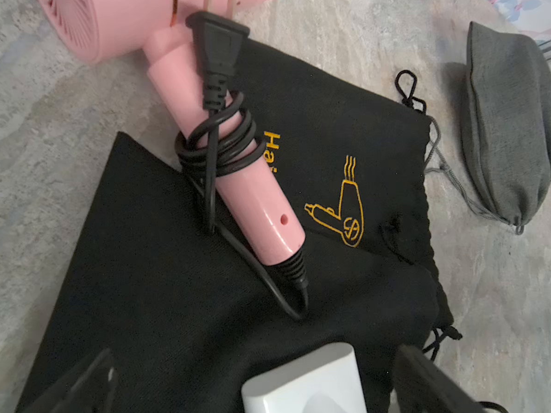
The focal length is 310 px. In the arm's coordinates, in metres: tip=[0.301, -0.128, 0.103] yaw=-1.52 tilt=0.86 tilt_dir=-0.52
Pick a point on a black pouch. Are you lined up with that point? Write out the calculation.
Black pouch: pixel (347, 140)
Going straight down, the gripper lands at: (172, 318)
Gap right in the image ~ 0.143 m
Gap up in the image ~ 0.120 m
Image right, in the arm's axes = (cos(yaw), sin(yaw)) = (cos(-1.52), sin(-1.52)) = (0.051, -0.999)
Image up, in the arm's axes = (-sin(yaw), cos(yaw)) = (0.999, 0.051)
Move = gap right * image right + gap up * image up = 0.143 * (0.051, -0.999) + 0.120 * (0.999, 0.051) = (0.127, -0.137) m
Target = tip + move = (0.301, -0.128) + (0.127, -0.137) = (0.428, -0.265) m
Length of the move = sqrt(0.127**2 + (-0.137)**2) = 0.187 m
Lined up (within 0.02 m)? 0.187 >= 0.02, so no
